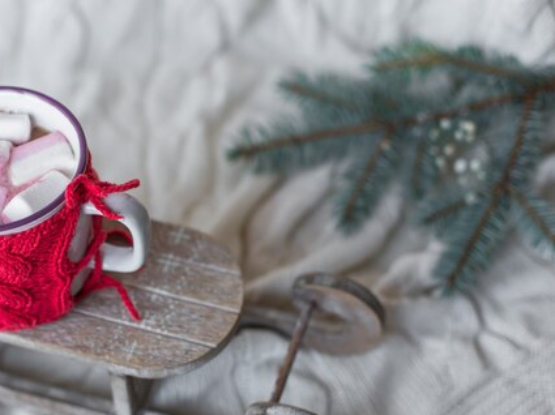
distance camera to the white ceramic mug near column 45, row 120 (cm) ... 55.0
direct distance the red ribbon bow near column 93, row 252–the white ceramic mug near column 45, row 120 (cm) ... 6.2
